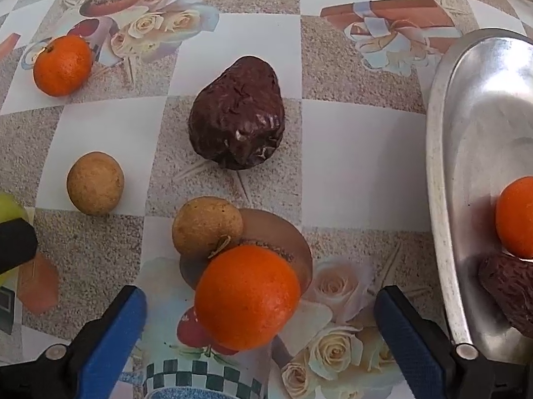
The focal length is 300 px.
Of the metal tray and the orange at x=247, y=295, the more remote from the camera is the metal tray.
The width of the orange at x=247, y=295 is 30mm.
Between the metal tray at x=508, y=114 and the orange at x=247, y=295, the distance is 183mm.
